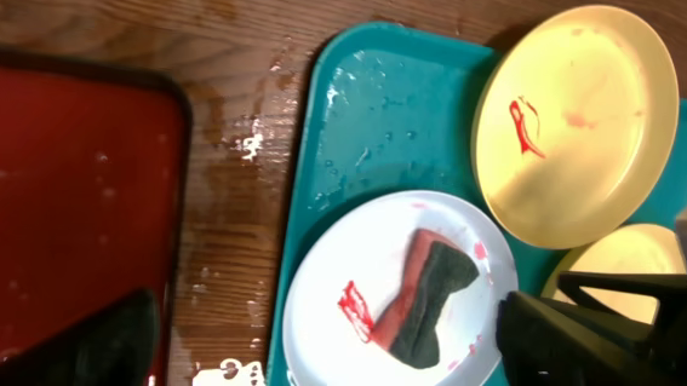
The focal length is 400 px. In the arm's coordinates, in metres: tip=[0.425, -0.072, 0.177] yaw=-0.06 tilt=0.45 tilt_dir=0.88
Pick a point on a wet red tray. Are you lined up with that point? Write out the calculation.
Wet red tray: at (64, 131)
Spot straight below the gripper: (254, 192)
Error right in the image ≈ -0.113 m
Error up in the image ≈ 0.041 m
Image right, in the arm's axes = (cos(yaw), sin(yaw)) = (cos(-0.06), sin(-0.06)) = (0.998, -0.060)
Image up, in the arm's axes = (-sin(yaw), cos(yaw)) = (0.060, 0.998)
Move = error right × image right + error up × image up = -0.113 × (0.998, -0.060) + 0.041 × (0.060, 0.998) = (-0.110, 0.048) m
Target = tip + move = (0.425, -0.072) + (-0.110, 0.048) = (0.315, -0.024) m
Length of the move = √((-0.110)² + 0.048²) = 0.120 m
Lined up (within 0.02 m)? 0.120 ≥ 0.02, so no
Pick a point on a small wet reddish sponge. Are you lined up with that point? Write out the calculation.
Small wet reddish sponge: at (441, 270)
Spot straight below the gripper: (254, 192)
Error right in the image ≈ 0.128 m
Error up in the image ≈ -0.055 m
Image right, in the arm's axes = (cos(yaw), sin(yaw)) = (cos(-0.06), sin(-0.06)) = (0.998, -0.060)
Image up, in the arm's axes = (-sin(yaw), cos(yaw)) = (0.060, 0.998)
Move = error right × image right + error up × image up = 0.128 × (0.998, -0.060) + (-0.055) × (0.060, 0.998) = (0.124, -0.063) m
Target = tip + move = (0.425, -0.072) + (0.124, -0.063) = (0.549, -0.135) m
Length of the move = √(0.124² + (-0.063)²) = 0.139 m
Lined up (within 0.02 m)? 0.139 ≥ 0.02, so no
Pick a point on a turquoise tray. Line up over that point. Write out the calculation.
Turquoise tray: at (401, 76)
Spot straight below the gripper: (254, 192)
Error right in the image ≈ 0.105 m
Error up in the image ≈ 0.082 m
Image right, in the arm's axes = (cos(yaw), sin(yaw)) = (cos(-0.06), sin(-0.06)) = (0.998, -0.060)
Image up, in the arm's axes = (-sin(yaw), cos(yaw)) = (0.060, 0.998)
Move = error right × image right + error up × image up = 0.105 × (0.998, -0.060) + 0.082 × (0.060, 0.998) = (0.110, 0.076) m
Target = tip + move = (0.425, -0.072) + (0.110, 0.076) = (0.535, 0.004) m
Length of the move = √(0.110² + 0.076²) = 0.134 m
Already lined up (within 0.02 m)? 0.134 ≥ 0.02, so no
